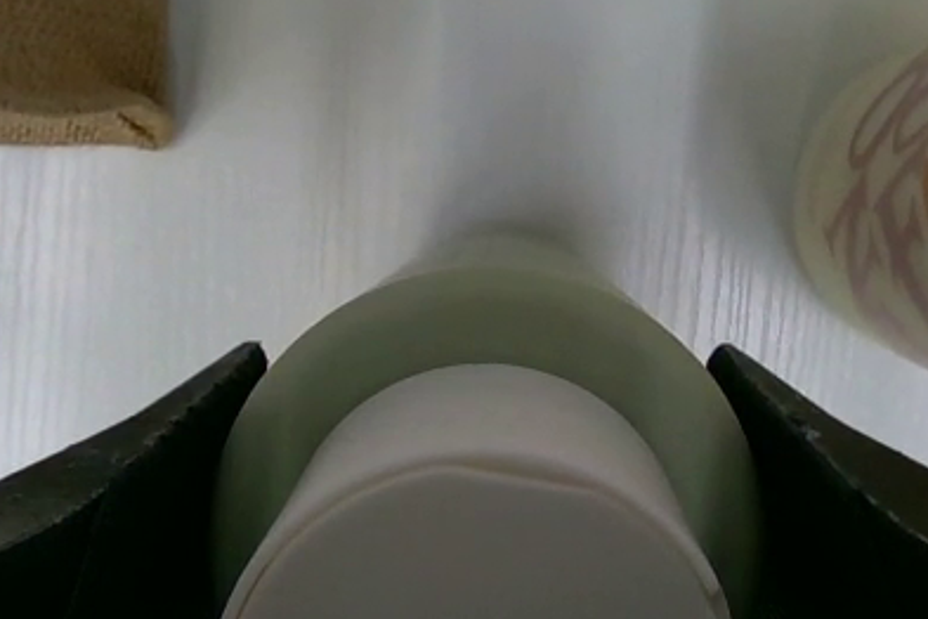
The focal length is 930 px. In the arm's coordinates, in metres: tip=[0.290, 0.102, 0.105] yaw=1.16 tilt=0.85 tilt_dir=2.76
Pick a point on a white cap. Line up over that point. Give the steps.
White cap: at (478, 606)
Going straight down, the gripper lands at: (489, 360)
Offset right in the picture ≈ 0.003 m
Offset up in the picture ≈ -0.009 m
Picture right, in the arm's axes = (cos(yaw), sin(yaw)) = (cos(1.16), sin(1.16)) = (0.399, 0.917)
Picture up, in the arm's axes = (-sin(yaw), cos(yaw)) = (-0.917, 0.399)
Move = offset right × picture right + offset up × picture up = 0.003 × (0.399, 0.917) + (-0.009) × (-0.917, 0.399) = (0.009, -0.001) m
New position = tip + move = (0.290, 0.102) + (0.009, -0.001) = (0.299, 0.101) m
Distance to move = √(0.009² + (-0.001)²) = 0.009 m
Lined up already (within 0.02 m)? 0.009 < 0.02, so yes
